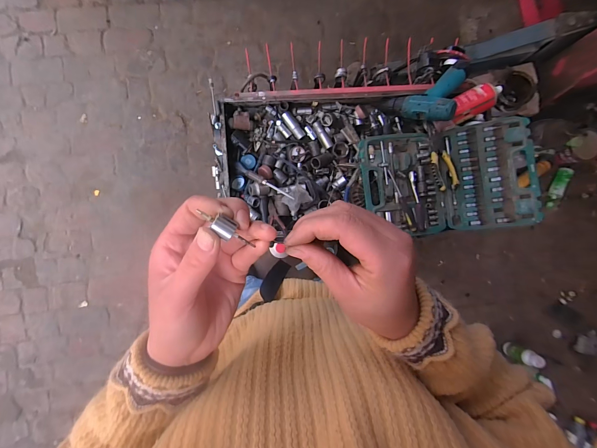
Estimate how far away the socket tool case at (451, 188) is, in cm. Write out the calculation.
Edge pixels: (363, 194), (536, 169)
True span ≈ 40.8 cm
Span in the image = √((536 - 363)² + (194 - 169)²) = 175 px
Focal length ≈ 300 px
Depth = focal length × true span / span in the image = 300 × 40.8 / 175 = 69.9 cm
